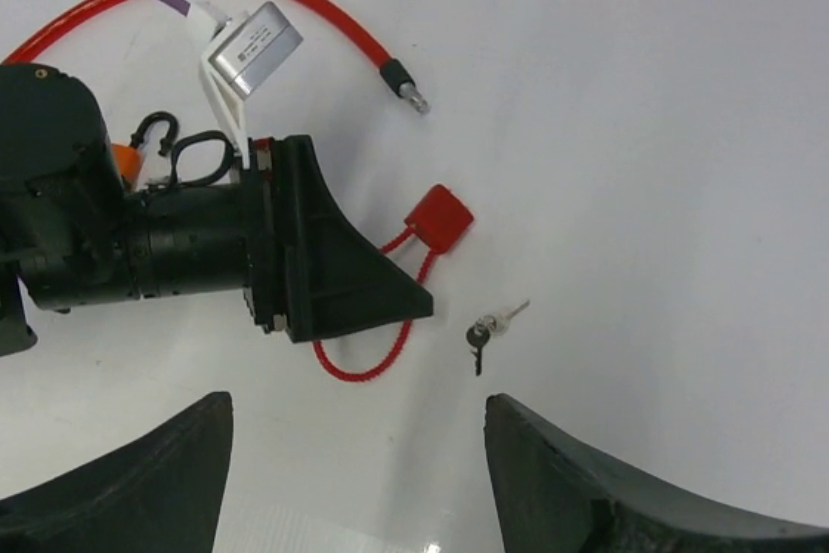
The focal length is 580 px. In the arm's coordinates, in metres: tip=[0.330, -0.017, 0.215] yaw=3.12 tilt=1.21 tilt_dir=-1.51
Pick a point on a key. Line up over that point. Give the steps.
Key: pixel (479, 334)
Spot straight below the gripper: (432, 476)
Error right in the image ≈ 0.032 m
Error up in the image ≈ 0.086 m
Image right, in the arm's axes = (cos(yaw), sin(yaw)) = (cos(3.12), sin(3.12)) = (-1.000, 0.022)
Image up, in the arm's axes = (-sin(yaw), cos(yaw)) = (-0.022, -1.000)
Move = error right × image right + error up × image up = 0.032 × (-1.000, 0.022) + 0.086 × (-0.022, -1.000) = (-0.034, -0.085) m
New position = tip + move = (0.330, -0.017) + (-0.034, -0.085) = (0.296, -0.102) m
Distance to move = √((-0.034)² + (-0.085)²) = 0.092 m
Lined up before moving (within 0.02 m)? 0.092 ≥ 0.02, so no
